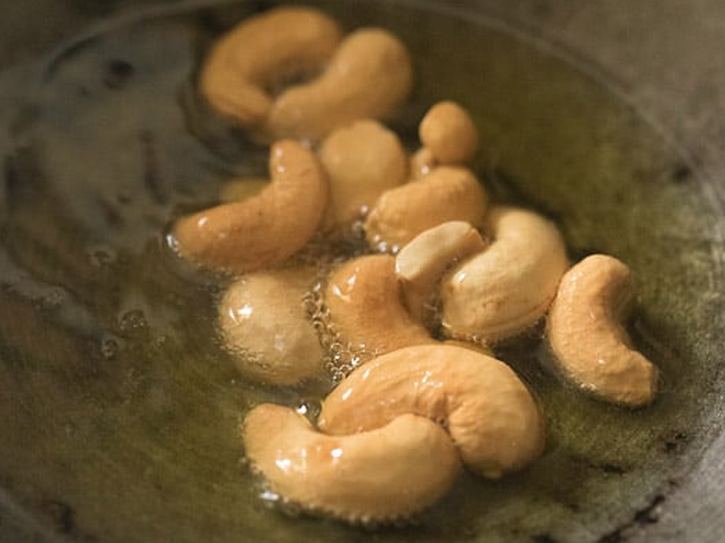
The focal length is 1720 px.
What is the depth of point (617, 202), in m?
0.24
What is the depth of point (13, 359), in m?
0.22
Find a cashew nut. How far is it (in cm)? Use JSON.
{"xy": [444, 399], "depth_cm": 20.8}
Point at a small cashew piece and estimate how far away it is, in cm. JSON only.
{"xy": [351, 466], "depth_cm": 20.2}
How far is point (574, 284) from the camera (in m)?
0.22
